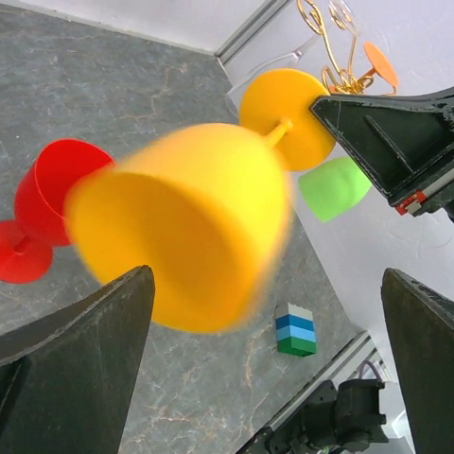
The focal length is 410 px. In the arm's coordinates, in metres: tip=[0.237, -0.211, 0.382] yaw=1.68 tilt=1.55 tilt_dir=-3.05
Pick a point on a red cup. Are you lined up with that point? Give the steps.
Red cup: at (15, 243)
Where the gripper would land if lowered vertically: (234, 298)
Offset right in the picture ≈ -0.040 m
Offset up in the picture ≈ 0.185 m
Picture right, in the arm's axes = (cos(yaw), sin(yaw)) = (cos(1.68), sin(1.68)) = (-0.109, 0.994)
Picture up, in the arm's axes = (-sin(yaw), cos(yaw)) = (-0.994, -0.109)
Move = offset right × picture right + offset up × picture up = -0.040 × (-0.109, 0.994) + 0.185 × (-0.994, -0.109) = (-0.180, -0.060) m
Goal = tip + move = (0.237, -0.211) + (-0.180, -0.060) = (0.057, -0.271) m
Length of the move = √((-0.180)² + (-0.060)²) = 0.190 m
Lined up (within 0.02 m)? 0.190 ≥ 0.02, so no
